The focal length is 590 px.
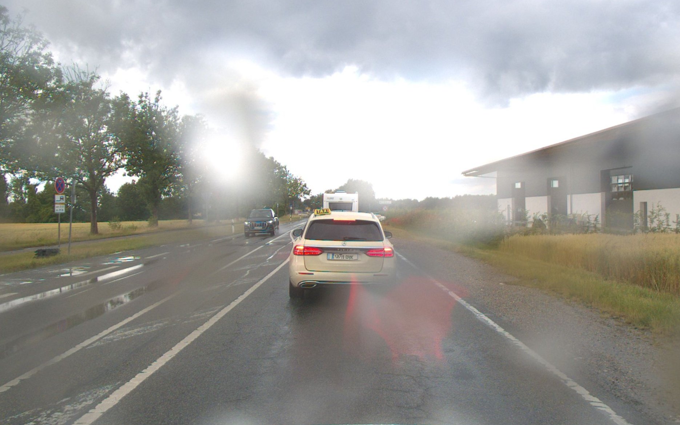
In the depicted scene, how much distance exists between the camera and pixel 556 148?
54157 mm

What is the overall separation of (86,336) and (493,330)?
5086mm

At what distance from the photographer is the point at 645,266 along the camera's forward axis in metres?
14.3

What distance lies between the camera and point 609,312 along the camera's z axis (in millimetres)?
9237

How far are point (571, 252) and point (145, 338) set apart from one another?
50.8ft

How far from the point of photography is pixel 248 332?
7.38 meters

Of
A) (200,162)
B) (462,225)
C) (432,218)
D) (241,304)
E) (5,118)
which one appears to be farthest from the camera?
(200,162)

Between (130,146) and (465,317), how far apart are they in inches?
1647

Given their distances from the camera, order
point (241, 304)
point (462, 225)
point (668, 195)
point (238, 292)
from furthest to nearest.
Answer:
point (668, 195) → point (462, 225) → point (238, 292) → point (241, 304)

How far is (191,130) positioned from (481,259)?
43443 millimetres

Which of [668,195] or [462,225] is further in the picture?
[668,195]

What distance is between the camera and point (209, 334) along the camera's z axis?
23.6 ft

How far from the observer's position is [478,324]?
7952mm

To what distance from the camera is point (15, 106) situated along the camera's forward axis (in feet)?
84.8

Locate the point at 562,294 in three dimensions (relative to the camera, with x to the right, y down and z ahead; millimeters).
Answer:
(4403, 1547, 11597)

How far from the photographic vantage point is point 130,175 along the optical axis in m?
54.6

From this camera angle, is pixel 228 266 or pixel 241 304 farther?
pixel 228 266

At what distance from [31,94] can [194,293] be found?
1995 cm

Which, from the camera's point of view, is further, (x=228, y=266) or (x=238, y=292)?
(x=228, y=266)

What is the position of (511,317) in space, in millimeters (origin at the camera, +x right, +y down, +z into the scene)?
(2626, 1528, 8963)

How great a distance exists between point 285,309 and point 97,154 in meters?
33.7

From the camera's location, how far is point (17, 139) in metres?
27.3

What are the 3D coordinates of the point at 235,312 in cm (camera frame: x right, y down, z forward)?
(-155, 141, 876)
